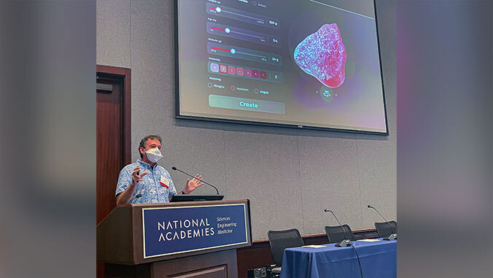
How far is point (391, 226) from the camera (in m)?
4.59
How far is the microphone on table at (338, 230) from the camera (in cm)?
402.0
